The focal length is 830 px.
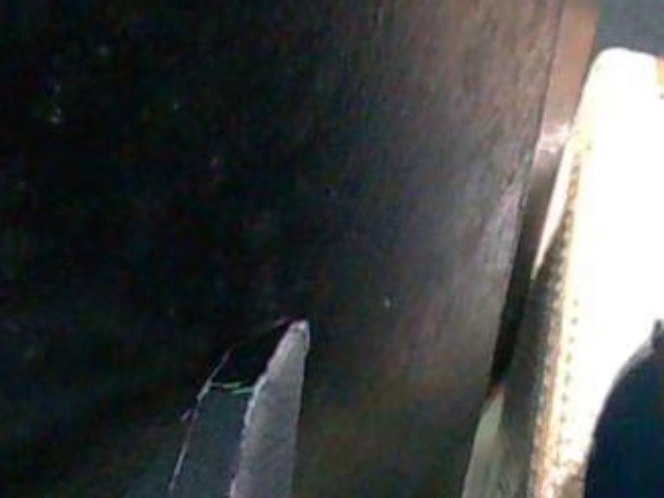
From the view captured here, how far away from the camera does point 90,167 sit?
0.275 feet

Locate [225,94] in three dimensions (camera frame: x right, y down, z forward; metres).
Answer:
(-0.012, -0.018, 0.096)

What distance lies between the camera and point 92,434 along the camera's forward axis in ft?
0.333

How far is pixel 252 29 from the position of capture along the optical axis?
3.75 inches

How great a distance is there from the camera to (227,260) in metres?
0.110

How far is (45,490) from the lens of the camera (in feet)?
0.325

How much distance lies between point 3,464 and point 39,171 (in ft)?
0.112

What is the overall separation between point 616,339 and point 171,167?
316mm

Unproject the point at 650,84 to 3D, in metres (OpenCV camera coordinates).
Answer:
(0.181, -0.094, 0.460)

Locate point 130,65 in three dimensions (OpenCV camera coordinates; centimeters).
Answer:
(-2.0, -1.8, 8.2)

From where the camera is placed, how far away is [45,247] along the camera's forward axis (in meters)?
0.084

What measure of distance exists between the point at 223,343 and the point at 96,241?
33mm

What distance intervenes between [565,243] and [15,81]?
369 mm

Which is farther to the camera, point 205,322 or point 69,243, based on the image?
point 205,322

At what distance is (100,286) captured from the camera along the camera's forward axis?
9.2 cm

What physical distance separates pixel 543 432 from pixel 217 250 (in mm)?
271

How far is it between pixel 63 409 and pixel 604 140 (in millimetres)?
395

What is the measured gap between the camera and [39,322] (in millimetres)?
87

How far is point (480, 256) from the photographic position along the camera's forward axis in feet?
0.890
